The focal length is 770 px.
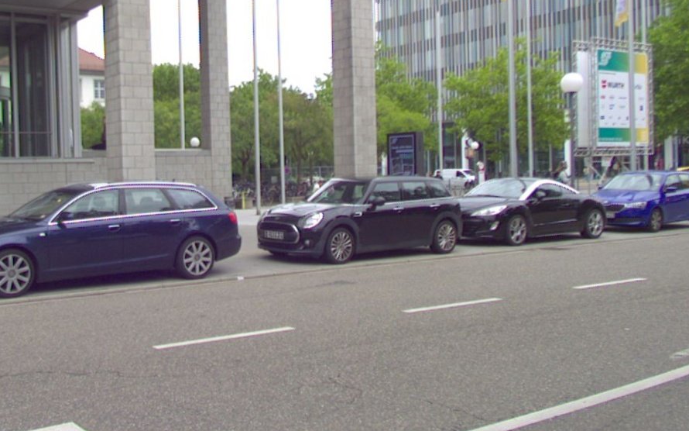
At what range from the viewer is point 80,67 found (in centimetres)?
1544

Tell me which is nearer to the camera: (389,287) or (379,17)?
(389,287)

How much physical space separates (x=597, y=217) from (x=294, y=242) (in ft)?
26.1

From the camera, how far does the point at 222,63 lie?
2054cm

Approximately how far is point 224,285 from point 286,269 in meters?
1.98

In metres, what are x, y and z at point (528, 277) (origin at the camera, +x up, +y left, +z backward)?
(-0.81, -2.45, -11.40)

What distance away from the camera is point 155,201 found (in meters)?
11.8

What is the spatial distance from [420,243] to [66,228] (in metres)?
6.80

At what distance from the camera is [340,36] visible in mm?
16614

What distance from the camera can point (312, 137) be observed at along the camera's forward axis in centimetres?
4248

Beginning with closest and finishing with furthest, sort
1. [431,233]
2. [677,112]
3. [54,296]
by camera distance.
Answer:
[54,296], [431,233], [677,112]

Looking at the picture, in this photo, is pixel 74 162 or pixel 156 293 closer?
pixel 156 293

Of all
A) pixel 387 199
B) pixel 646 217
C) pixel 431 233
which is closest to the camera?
pixel 387 199

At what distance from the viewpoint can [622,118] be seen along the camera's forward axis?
2665cm

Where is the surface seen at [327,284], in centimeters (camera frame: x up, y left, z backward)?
(-92, 26, -1082)

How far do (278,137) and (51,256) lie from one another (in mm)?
32821

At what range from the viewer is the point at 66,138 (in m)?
14.6

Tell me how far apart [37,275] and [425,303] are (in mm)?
4882

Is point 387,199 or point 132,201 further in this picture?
point 387,199

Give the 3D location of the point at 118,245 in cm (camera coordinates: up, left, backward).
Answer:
(-41, 310, -1030)

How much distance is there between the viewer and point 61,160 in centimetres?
1454

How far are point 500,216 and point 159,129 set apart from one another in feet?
23.6

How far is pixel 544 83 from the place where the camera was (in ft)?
174
